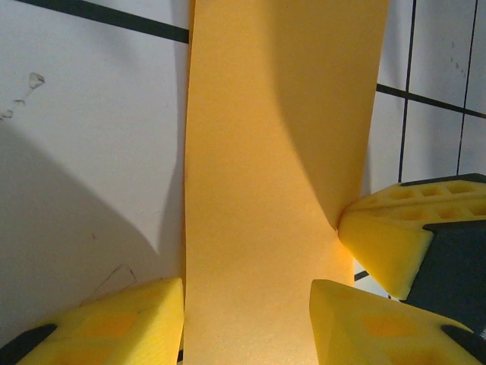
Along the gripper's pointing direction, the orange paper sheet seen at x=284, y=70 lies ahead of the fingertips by 5 cm.
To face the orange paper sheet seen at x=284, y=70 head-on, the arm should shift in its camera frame up.
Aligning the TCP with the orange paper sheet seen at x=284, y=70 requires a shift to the right.
